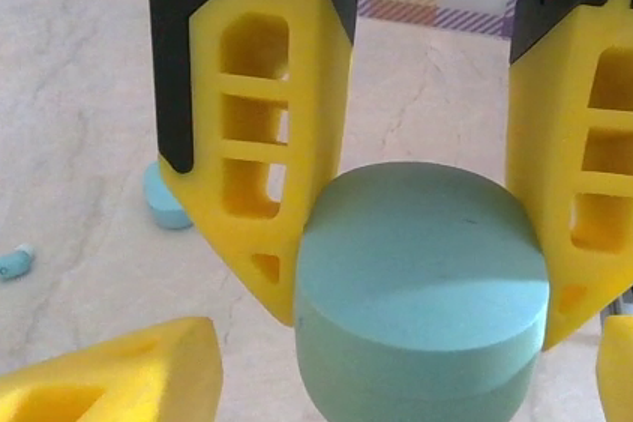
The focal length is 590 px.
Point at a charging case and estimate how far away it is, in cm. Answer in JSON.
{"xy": [420, 320], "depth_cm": 7.8}
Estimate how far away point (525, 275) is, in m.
0.09
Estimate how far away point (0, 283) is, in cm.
38.9
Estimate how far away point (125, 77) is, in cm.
57.6
